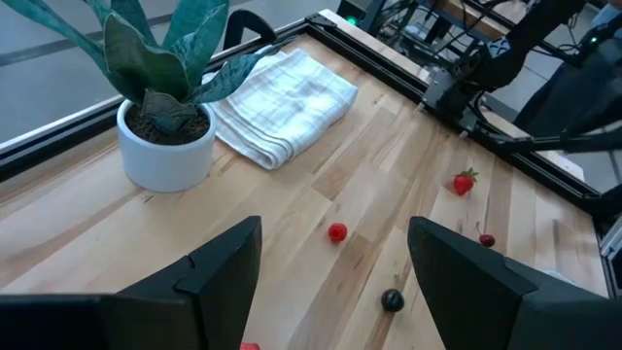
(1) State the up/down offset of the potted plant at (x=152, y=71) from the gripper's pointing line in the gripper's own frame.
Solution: up 50 millimeters
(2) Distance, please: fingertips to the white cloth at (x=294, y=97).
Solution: 432 millimeters
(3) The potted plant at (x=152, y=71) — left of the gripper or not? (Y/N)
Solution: Y
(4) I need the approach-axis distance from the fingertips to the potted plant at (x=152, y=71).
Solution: 144 millimeters
